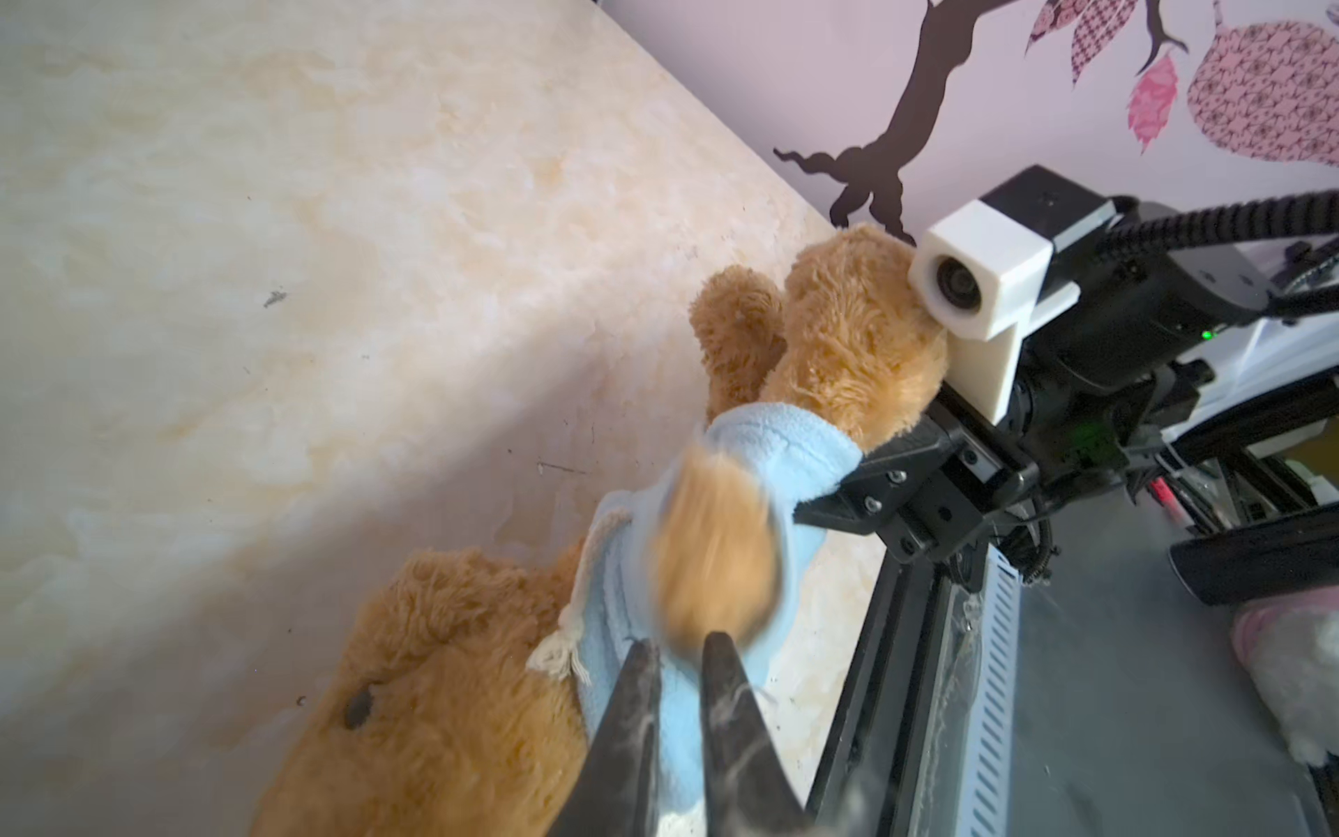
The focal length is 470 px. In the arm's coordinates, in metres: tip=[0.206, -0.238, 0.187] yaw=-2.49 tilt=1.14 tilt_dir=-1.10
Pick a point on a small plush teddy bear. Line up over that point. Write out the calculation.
Small plush teddy bear: at (453, 719)
Going straight down, the gripper lands at: (589, 704)
Error right in the picture ≈ -0.039 m
Error up in the picture ≈ -0.003 m
Picture right, in the arm's axes = (cos(yaw), sin(yaw)) = (cos(-2.49), sin(-2.49)) = (-0.795, -0.606)
Picture up, in the arm's axes = (-sin(yaw), cos(yaw)) = (0.606, -0.795)
Move = error right · picture right + error up · picture up = -0.039 · (-0.795, -0.606) + (-0.003) · (0.606, -0.795) = (0.029, 0.026) m
New position = tip + move = (0.206, -0.238) + (0.029, 0.026) = (0.235, -0.212) m
Length of the move = √(0.029² + 0.026²) = 0.039 m
Lined up to begin with (within 0.02 m)? 0.039 ≥ 0.02, so no
